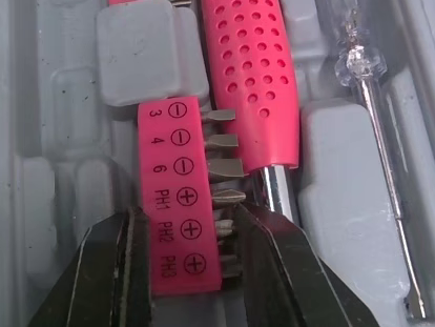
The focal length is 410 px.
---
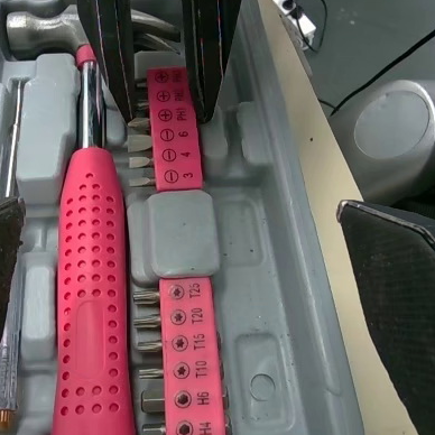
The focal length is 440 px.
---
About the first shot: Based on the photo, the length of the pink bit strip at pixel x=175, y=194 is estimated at 2 inches.
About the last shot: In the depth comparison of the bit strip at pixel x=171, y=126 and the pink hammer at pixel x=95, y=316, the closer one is the pink hammer.
